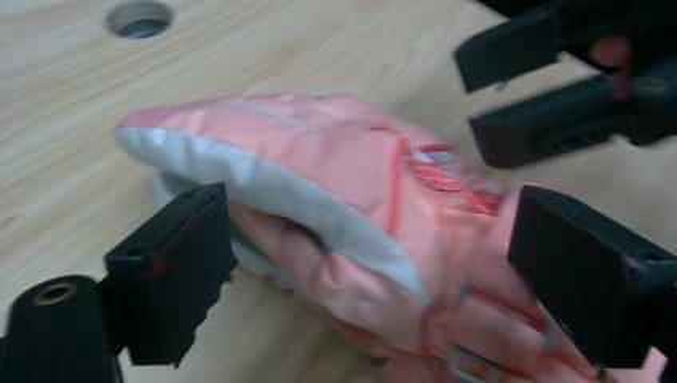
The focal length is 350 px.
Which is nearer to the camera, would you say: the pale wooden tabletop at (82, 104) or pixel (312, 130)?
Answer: pixel (312, 130)
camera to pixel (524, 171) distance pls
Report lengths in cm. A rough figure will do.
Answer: approximately 23 centimeters
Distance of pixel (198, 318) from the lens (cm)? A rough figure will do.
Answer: approximately 8 centimeters
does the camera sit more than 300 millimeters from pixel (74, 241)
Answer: no
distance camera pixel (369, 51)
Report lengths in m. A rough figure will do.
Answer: approximately 0.28 meters
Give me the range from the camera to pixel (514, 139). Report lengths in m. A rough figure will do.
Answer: approximately 0.12 meters
